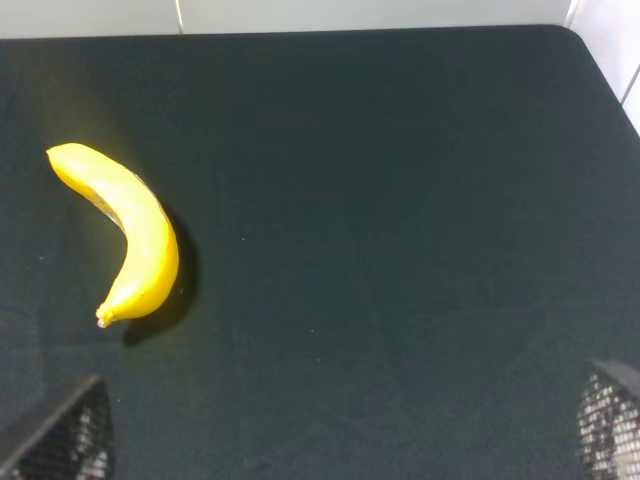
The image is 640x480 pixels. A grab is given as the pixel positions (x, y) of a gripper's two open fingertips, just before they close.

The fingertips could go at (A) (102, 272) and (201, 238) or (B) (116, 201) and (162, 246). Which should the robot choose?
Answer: A

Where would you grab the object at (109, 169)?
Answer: [[98, 236], [177, 211]]

